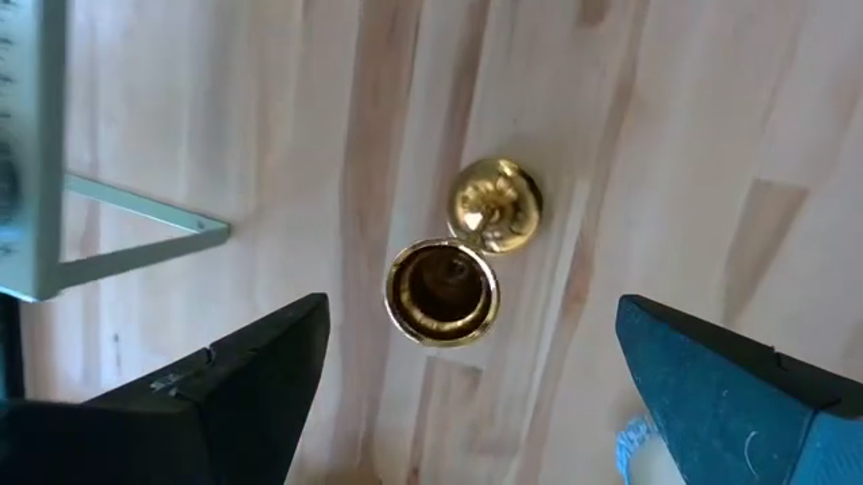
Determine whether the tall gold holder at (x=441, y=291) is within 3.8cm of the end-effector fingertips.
Yes.
